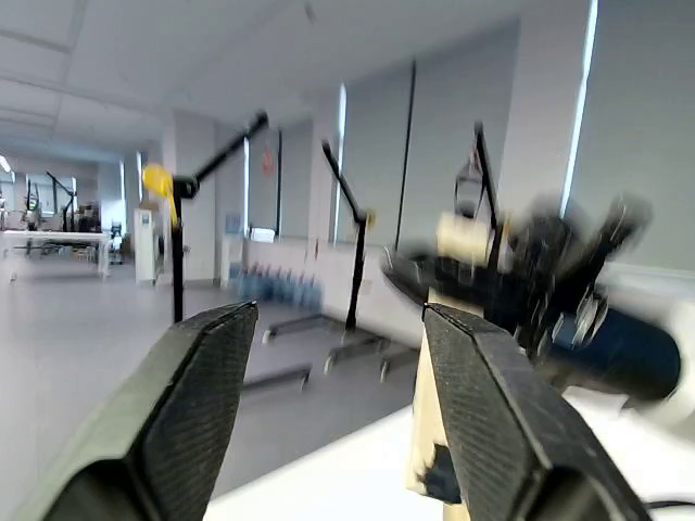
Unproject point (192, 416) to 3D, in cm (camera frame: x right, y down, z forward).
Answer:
(-3.0, 2.5, 6.4)

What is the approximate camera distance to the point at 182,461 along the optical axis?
61 millimetres

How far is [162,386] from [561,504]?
0.07m

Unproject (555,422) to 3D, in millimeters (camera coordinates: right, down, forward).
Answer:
(34, 23, 54)

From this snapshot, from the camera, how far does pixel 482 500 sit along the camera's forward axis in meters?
0.06

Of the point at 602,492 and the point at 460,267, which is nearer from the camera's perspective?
the point at 602,492

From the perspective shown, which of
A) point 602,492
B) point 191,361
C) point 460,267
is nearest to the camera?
point 602,492

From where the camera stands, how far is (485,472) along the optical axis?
0.06 metres

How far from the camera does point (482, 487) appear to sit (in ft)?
0.21

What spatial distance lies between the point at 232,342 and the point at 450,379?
2.19 inches

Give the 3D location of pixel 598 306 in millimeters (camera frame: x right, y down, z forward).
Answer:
(152, 13, 199)

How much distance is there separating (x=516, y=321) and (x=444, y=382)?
0.14 meters

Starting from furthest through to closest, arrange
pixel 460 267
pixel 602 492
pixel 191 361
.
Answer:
pixel 460 267 > pixel 191 361 > pixel 602 492

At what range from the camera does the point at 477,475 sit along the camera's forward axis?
0.07 m

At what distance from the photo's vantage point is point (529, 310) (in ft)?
0.66

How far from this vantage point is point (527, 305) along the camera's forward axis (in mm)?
200

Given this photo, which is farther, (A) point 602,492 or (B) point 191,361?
(B) point 191,361

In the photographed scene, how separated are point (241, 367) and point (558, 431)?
7.4cm

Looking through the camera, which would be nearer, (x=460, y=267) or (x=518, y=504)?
(x=518, y=504)

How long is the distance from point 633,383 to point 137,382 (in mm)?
262

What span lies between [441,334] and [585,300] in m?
0.16

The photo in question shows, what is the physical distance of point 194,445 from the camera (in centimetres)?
6.5

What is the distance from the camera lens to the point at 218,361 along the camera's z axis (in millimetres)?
75
